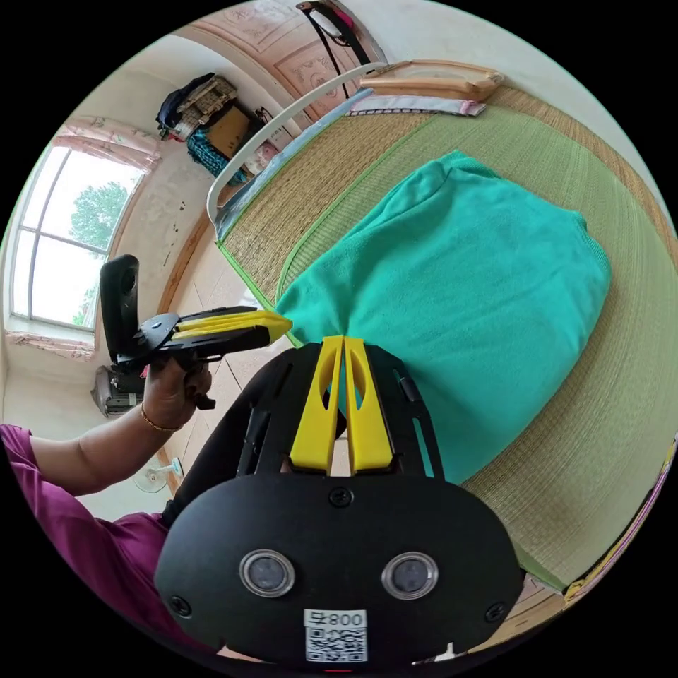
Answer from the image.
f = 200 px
Q1. Of pixel <215, 392> and pixel <371, 196>, which one is farther from the camera? Reply in plain English.
A1. I think pixel <215, 392>.

Q2. Who is nearer to the camera, pixel <467, 243> or pixel <272, 299>? Reply in plain English.
A2. Pixel <467, 243> is closest.

Q3. Estimate how far from the lens pixel <180, 238> is. Reply in plain English.
A3. Depth: 1967 mm.

Q4. Compute the depth of pixel <467, 347> in camera coordinates. Reply in plain English.
A4. The depth is 187 mm.

Q5. Tell me the distance from the viewpoint to pixel <316, 225>. Reply in plain English.
A5. 347 mm, roughly.

Q6. How far apart, point to point, are pixel <467, 347> and pixel <467, 243>? Reply in plain English.
A6. Just about 140 mm.

